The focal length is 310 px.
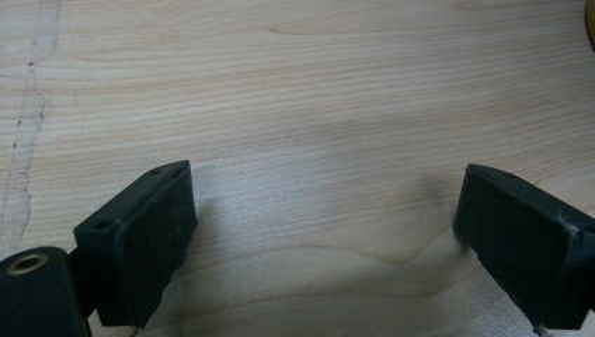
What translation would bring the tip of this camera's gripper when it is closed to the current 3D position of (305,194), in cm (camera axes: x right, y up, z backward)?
(-0.7, -0.3, -0.8)

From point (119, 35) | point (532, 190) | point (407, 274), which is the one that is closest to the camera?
point (532, 190)

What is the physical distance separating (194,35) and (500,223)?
0.15 m

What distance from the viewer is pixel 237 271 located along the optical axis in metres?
0.11

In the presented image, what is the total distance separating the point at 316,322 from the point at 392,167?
6.6 cm

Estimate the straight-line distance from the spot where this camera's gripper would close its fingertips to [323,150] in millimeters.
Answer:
21

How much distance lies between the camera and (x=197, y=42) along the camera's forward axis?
14.7cm

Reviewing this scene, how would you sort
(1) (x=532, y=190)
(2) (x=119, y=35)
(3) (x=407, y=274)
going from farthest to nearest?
(2) (x=119, y=35)
(3) (x=407, y=274)
(1) (x=532, y=190)

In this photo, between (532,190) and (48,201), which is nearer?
(532,190)

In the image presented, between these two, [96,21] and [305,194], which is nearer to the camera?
[305,194]

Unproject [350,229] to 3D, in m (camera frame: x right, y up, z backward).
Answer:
(0.020, -0.023, -0.117)

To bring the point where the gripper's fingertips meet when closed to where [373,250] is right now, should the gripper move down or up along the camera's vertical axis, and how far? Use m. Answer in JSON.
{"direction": "down", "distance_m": 0.023}

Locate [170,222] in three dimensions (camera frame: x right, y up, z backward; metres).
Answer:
(-0.033, -0.014, -0.079)

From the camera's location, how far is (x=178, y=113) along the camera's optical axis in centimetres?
13.2

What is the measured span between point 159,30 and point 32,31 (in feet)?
0.20

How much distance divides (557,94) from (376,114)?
87mm

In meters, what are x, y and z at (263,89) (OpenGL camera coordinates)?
(-0.016, 0.036, -0.138)

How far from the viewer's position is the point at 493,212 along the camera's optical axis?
8.3cm

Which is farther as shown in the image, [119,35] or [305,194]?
[119,35]

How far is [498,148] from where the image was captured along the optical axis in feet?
0.43

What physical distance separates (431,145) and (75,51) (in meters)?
0.17

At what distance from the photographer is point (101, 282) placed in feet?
0.21

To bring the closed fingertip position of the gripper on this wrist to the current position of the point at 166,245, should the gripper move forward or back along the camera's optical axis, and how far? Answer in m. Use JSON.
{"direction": "back", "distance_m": 0.036}

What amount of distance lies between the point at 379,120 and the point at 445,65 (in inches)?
1.85

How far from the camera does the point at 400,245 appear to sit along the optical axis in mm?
116

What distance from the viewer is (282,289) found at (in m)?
0.11

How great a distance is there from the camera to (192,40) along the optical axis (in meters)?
0.15
